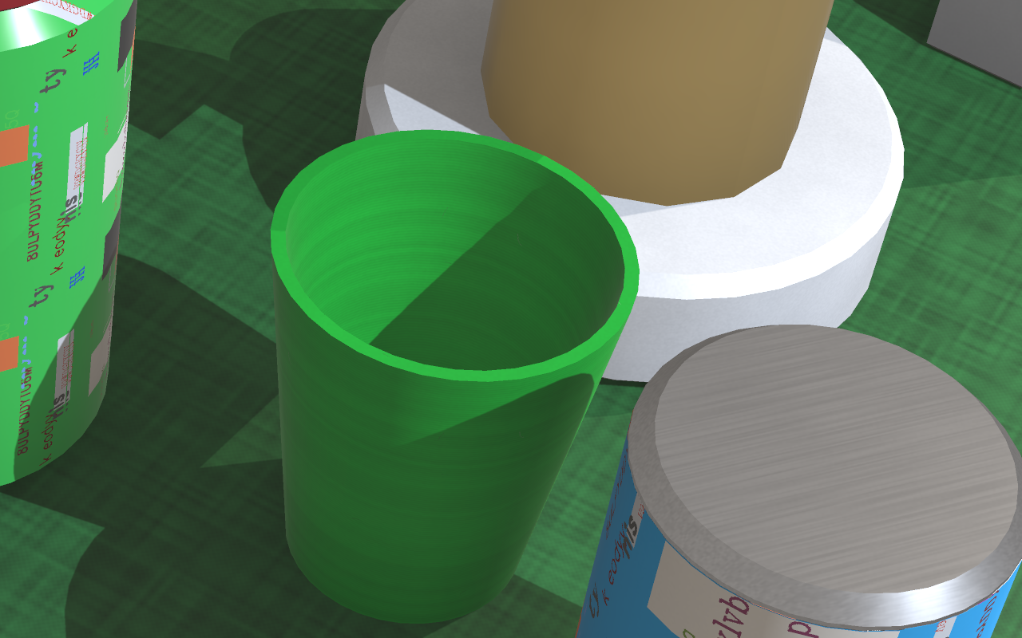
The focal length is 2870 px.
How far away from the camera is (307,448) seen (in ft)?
1.917

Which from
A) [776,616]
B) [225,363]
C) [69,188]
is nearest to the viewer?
[776,616]

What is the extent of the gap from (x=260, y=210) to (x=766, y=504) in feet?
0.771

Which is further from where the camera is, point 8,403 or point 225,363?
point 225,363

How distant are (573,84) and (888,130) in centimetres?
9.3

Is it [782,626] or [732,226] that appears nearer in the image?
[782,626]

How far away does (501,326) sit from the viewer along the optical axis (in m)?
0.622

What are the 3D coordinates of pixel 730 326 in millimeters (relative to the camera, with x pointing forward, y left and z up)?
(664, -51, -2)

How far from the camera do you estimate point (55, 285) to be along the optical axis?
1.920 ft

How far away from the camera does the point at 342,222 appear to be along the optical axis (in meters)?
0.600

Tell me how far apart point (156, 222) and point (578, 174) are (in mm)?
104

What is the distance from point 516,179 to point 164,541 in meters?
0.110

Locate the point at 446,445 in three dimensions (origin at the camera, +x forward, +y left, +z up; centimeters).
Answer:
(56.3, 1.3, -2.5)

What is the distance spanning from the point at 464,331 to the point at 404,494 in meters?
0.060

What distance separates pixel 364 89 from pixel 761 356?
19.7 centimetres

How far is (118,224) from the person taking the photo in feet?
1.991

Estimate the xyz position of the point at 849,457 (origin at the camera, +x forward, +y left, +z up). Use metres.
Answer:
(0.511, -0.060, -0.025)

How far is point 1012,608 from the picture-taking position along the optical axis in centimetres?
64.3

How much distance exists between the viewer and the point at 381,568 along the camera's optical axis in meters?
0.598

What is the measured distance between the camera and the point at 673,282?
0.654 meters

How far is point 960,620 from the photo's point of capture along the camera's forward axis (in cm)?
49.6

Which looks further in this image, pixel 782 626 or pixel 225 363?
pixel 225 363

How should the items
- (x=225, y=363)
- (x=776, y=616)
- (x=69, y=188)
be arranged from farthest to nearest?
(x=225, y=363) > (x=69, y=188) > (x=776, y=616)
